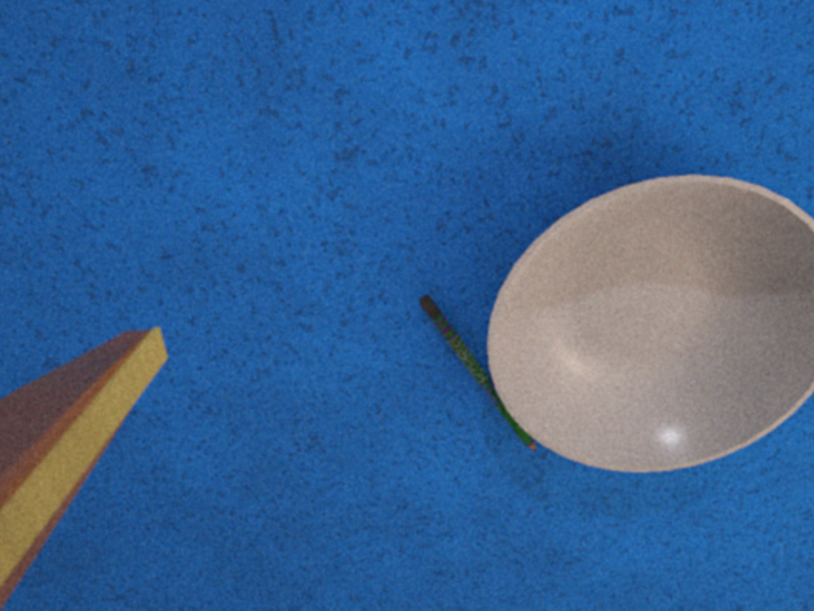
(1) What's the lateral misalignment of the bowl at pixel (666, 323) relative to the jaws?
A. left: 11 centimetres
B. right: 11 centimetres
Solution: B
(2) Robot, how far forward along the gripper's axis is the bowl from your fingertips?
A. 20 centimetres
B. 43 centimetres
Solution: A
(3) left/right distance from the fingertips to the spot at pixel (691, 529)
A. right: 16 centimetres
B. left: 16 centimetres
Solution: A
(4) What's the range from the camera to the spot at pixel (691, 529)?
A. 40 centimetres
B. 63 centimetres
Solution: A
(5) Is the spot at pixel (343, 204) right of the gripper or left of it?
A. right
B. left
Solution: B
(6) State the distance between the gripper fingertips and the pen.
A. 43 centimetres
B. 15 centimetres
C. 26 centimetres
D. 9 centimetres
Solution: C
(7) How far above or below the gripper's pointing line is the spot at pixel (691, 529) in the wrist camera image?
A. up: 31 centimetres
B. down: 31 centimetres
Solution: B
